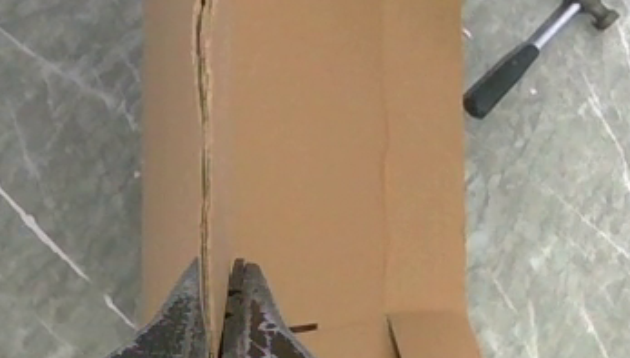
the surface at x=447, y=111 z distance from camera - 52.3cm
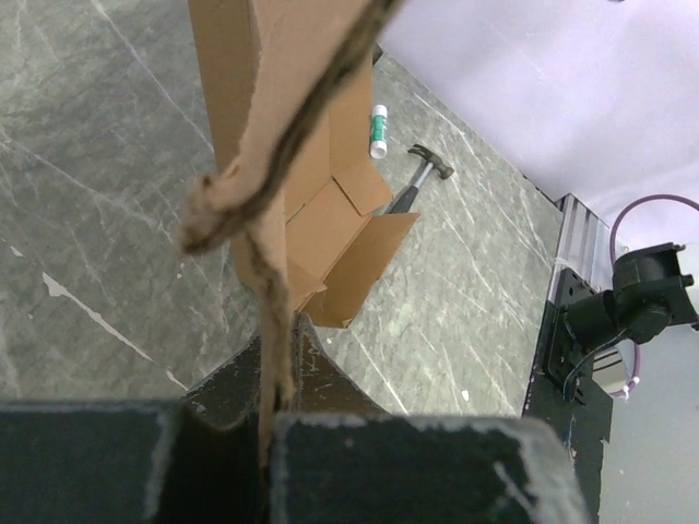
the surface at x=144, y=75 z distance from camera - 45.7cm
